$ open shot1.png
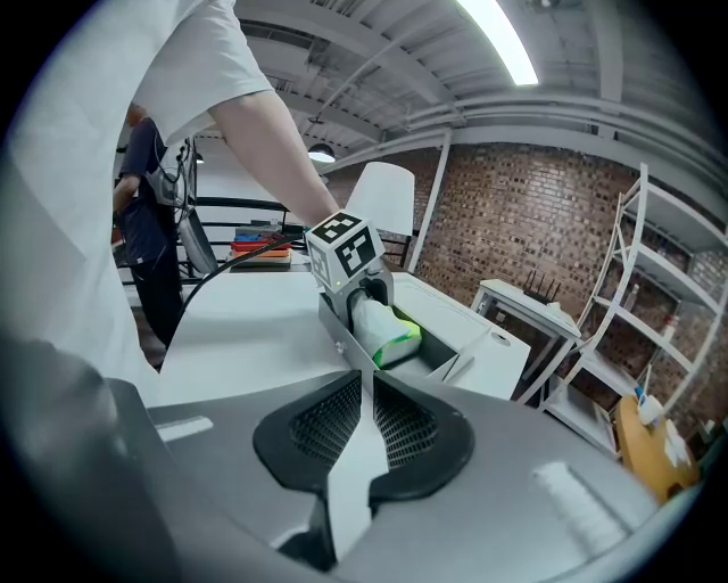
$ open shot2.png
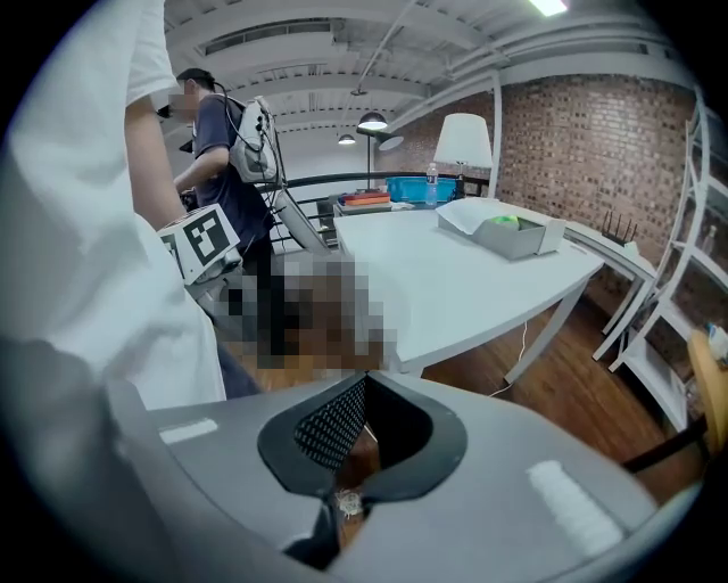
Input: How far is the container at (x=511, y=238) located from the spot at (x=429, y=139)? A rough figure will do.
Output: The container at (x=511, y=238) and the spot at (x=429, y=139) sit about 3.8 m from each other.
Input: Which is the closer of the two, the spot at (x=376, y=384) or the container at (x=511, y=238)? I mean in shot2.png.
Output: Of the spot at (x=376, y=384) and the container at (x=511, y=238), the one in front from the camera's view is the spot at (x=376, y=384).
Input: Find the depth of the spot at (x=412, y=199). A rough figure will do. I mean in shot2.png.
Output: The distance from the camera to the spot at (x=412, y=199) is 0.9 m.
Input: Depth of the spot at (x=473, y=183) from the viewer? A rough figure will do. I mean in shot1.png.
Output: The depth of the spot at (x=473, y=183) is 1.8 m.
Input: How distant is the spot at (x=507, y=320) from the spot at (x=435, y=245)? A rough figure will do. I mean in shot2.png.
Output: The distance from the spot at (x=435, y=245) to the spot at (x=507, y=320) is 0.2 m.
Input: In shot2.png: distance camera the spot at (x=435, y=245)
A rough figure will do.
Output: The spot at (x=435, y=245) appears at a camera distance of 0.3 m.
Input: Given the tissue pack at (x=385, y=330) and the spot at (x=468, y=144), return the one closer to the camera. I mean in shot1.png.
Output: Of the tissue pack at (x=385, y=330) and the spot at (x=468, y=144), the shallower in depth is the tissue pack at (x=385, y=330).
